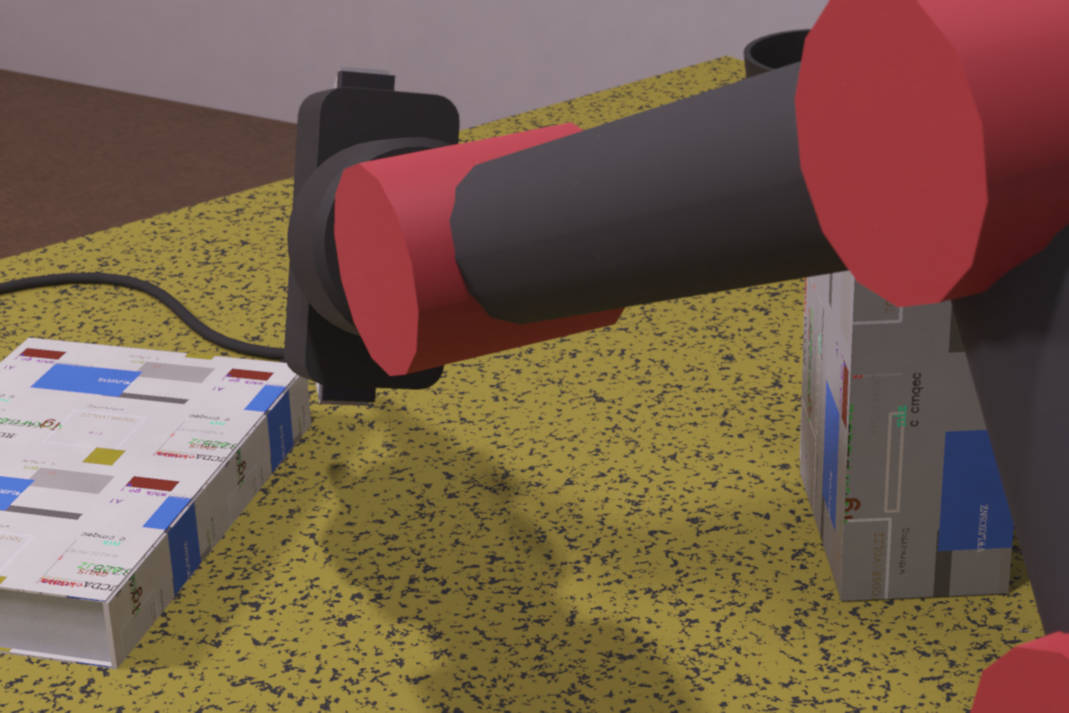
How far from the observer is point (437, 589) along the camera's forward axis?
2.503ft

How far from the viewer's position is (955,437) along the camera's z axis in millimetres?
720

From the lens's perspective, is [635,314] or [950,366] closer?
[950,366]

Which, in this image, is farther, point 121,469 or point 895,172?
point 121,469

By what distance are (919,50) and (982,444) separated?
1.210 ft

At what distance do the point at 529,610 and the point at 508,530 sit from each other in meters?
0.057

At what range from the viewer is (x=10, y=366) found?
0.877 meters

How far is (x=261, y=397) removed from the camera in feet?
2.771

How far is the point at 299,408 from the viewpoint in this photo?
867mm

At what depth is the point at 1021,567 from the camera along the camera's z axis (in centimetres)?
76.5

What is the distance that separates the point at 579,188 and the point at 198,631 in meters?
0.302

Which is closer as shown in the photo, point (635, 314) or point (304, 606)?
point (304, 606)

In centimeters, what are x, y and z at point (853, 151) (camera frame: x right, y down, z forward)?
(6.1, -3.9, 39.9)

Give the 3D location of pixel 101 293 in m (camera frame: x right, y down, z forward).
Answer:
(-0.209, -0.030, 1.013)

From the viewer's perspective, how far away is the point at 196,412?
0.835 metres

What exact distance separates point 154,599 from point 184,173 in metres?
3.056

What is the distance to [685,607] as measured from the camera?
0.747 metres
